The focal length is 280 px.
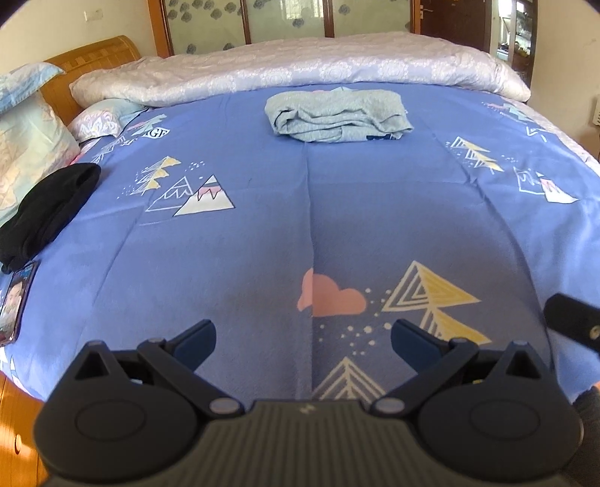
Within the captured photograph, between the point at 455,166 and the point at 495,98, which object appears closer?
the point at 455,166

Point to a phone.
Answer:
(17,300)

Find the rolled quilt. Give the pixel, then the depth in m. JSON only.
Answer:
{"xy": [300, 67], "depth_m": 0.713}

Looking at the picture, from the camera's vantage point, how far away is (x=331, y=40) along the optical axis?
104.1cm

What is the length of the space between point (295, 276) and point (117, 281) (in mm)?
199

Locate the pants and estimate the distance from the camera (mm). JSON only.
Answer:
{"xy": [338, 116], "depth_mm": 419}

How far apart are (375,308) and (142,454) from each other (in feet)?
0.642

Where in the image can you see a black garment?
(45, 210)

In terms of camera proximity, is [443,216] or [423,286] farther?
[443,216]

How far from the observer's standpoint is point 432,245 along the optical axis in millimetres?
259

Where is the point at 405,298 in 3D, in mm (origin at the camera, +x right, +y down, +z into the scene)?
(81, 34, 219)

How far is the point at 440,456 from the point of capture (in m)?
0.041

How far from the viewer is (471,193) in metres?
0.318

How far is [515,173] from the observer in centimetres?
35.4

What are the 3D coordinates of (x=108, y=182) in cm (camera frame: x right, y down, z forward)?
(-39.9, -14.9, 44.2)

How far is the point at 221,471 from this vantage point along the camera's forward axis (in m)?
0.039

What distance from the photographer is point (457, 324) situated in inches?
7.61

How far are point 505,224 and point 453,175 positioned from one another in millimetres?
111

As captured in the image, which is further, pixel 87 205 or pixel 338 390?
pixel 87 205

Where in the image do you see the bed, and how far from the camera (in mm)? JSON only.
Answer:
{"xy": [263, 232], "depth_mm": 292}

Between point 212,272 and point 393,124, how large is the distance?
37.3 centimetres

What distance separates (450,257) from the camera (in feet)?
0.804
